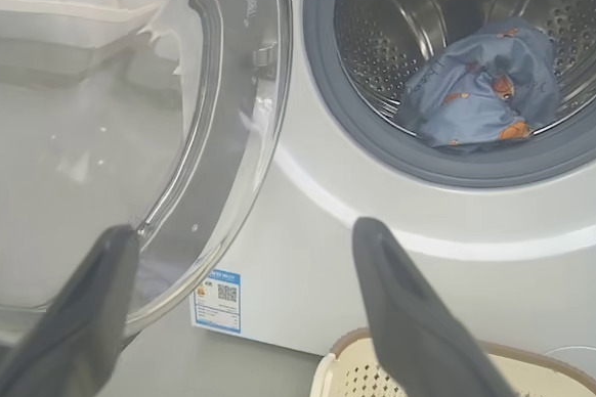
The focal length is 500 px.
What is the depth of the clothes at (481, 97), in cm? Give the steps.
True span ≈ 12.3 cm
Endpoints: (453, 42), (504, 141)
Span in pixels = √((504 − 453)² + (141 − 42)²) = 111 px
Depth = focal length × true span ÷ span in pixels = 500 × 12.3 ÷ 111 = 55.4 cm
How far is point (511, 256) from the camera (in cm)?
51.8
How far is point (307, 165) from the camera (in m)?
0.550
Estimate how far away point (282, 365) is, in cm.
67.6
